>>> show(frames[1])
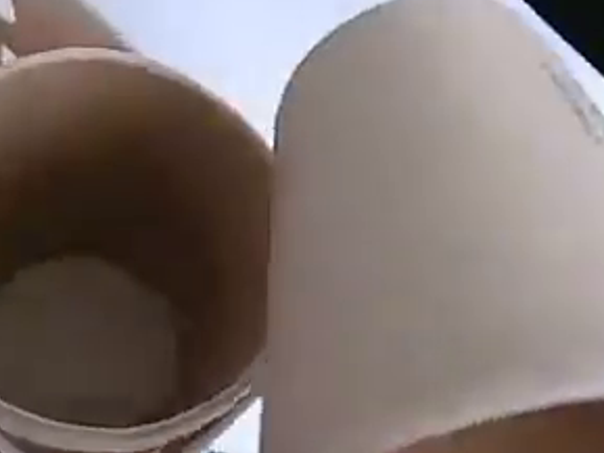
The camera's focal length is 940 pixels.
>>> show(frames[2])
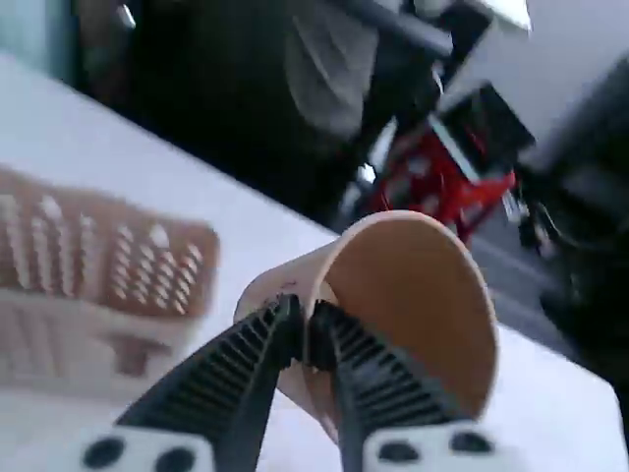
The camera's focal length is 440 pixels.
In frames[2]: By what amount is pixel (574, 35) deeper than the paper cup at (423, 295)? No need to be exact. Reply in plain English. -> It's 1.60m deeper.
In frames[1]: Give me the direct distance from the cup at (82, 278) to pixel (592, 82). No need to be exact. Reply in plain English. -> Estimated: 0.28m.
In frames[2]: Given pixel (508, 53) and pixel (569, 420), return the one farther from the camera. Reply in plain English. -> Pixel (508, 53) is more distant.
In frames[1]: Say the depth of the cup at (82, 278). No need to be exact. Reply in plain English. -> Looks like 0.29m.
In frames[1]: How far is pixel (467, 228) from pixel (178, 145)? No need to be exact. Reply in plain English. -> roughly 0.12m
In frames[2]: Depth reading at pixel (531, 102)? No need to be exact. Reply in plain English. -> Somewhere near 2.02m.
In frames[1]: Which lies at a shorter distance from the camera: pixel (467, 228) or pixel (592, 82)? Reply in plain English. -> Pixel (467, 228), it seems.
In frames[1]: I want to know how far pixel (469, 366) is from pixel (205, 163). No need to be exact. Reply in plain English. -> Roughly 0.13m in a straight line.
